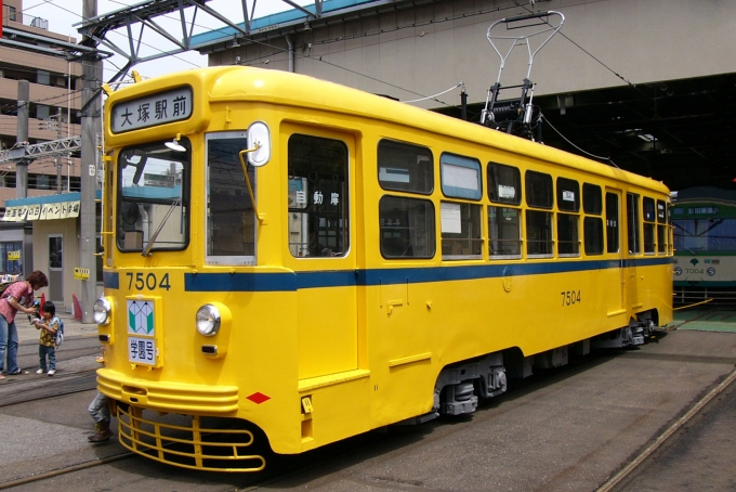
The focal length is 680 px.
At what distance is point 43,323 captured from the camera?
32.1 ft

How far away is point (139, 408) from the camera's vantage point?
17.8 feet

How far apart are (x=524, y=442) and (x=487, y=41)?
512 inches

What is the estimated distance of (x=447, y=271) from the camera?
6.50m

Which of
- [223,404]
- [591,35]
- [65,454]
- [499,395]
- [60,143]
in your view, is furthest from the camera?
[60,143]

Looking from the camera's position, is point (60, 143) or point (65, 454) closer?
point (65, 454)

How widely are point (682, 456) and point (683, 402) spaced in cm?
214

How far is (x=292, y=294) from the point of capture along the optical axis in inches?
196

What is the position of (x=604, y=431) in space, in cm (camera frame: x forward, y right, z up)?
(671, 232, -182)

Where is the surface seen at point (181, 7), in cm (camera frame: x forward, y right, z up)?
(1496, -408, 522)

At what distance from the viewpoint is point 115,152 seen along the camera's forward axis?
19.1 feet

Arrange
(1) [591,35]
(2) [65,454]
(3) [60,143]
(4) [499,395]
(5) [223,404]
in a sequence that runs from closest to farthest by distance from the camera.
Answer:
1. (5) [223,404]
2. (2) [65,454]
3. (4) [499,395]
4. (1) [591,35]
5. (3) [60,143]

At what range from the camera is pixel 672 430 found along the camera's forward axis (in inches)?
263

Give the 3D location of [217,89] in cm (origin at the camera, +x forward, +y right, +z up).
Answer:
(510, -112, 116)

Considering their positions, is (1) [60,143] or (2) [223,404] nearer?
(2) [223,404]

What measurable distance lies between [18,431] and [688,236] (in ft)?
62.1

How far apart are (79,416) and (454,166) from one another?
4891mm

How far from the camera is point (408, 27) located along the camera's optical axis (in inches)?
733

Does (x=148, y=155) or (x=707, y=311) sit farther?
(x=707, y=311)

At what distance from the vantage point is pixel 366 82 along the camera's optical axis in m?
19.7

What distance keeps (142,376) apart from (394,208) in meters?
2.47

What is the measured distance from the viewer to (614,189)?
1054 cm

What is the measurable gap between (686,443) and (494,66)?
12517 millimetres
